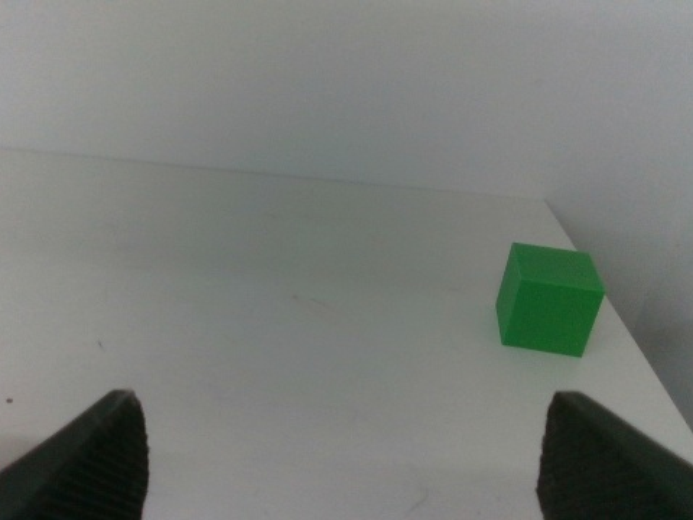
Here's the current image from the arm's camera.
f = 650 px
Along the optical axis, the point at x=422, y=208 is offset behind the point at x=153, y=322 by 20.6 cm.
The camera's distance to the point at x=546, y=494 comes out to 11.9 cm.
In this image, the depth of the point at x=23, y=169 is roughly 58.2 cm.
